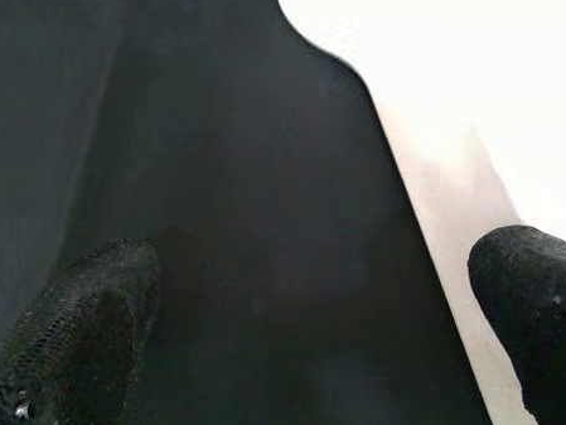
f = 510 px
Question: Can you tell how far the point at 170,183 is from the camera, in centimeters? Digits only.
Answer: 13

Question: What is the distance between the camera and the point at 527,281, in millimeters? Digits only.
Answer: 81

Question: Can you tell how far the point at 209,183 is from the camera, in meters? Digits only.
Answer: 0.13

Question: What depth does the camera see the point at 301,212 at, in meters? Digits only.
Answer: 0.13

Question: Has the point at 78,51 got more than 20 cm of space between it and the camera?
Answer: No.

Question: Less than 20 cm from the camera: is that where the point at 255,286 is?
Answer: Yes.

